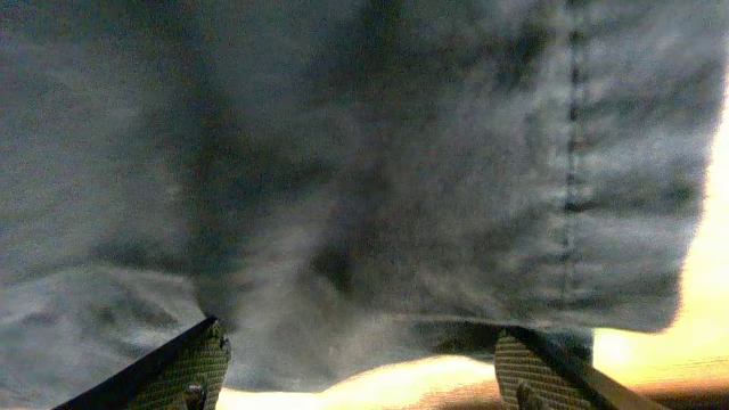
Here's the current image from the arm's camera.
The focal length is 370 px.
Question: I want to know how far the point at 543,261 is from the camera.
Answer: It's 2.8 in away.

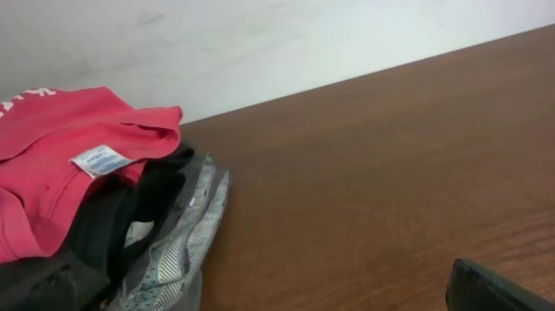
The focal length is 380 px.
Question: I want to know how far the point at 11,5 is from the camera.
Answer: It's 19.3 in away.

